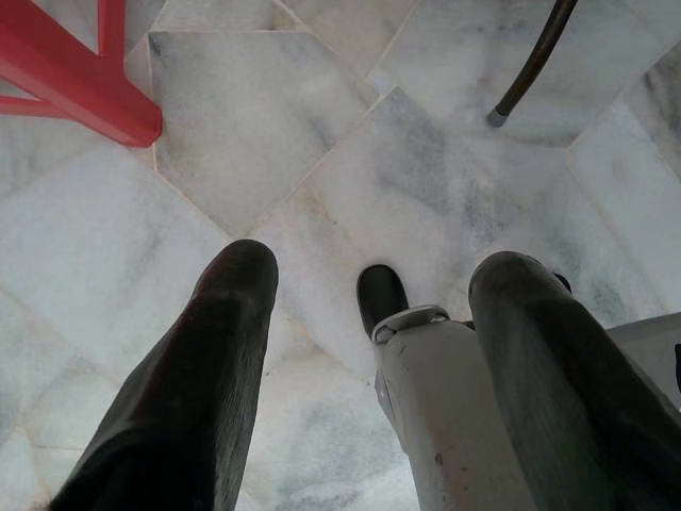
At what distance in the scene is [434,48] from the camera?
0.641 m

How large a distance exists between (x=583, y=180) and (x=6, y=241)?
88.3 cm

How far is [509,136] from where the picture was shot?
25.32 inches

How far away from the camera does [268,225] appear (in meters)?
0.646

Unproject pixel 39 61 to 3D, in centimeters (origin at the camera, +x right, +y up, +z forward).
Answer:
(-30.3, 19.2, 42.4)

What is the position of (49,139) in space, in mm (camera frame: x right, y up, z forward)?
(-446, 172, 643)

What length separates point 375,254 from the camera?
647mm

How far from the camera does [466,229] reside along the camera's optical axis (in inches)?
25.41

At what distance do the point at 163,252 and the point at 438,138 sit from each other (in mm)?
449

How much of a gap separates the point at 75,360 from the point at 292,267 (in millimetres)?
364

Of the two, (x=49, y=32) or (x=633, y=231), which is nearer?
(x=49, y=32)

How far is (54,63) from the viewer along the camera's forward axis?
1.440 ft

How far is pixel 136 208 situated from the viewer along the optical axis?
0.644 metres

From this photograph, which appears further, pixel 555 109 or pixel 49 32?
pixel 555 109

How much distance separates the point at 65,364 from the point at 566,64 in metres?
0.891

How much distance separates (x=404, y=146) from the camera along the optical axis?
643 mm

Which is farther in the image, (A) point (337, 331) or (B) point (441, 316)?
(A) point (337, 331)

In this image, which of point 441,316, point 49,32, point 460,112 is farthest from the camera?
point 460,112

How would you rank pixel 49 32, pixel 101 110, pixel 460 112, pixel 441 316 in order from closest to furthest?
pixel 441 316 < pixel 49 32 < pixel 101 110 < pixel 460 112

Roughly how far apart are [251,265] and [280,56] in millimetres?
628

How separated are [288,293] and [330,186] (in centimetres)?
17.2

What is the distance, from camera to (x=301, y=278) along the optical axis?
647mm

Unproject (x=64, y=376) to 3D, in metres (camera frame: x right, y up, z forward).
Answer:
(-0.430, -0.189, 0.652)
